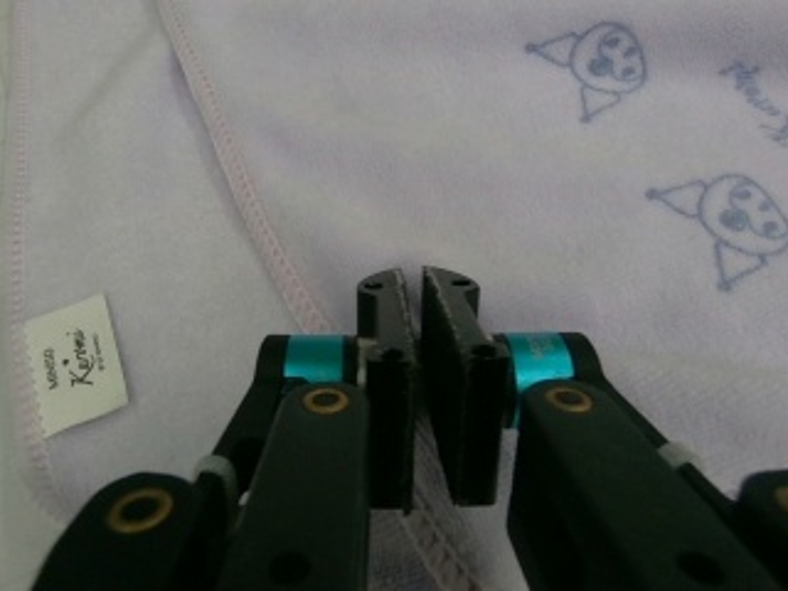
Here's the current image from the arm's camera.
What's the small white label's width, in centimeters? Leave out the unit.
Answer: 2.0
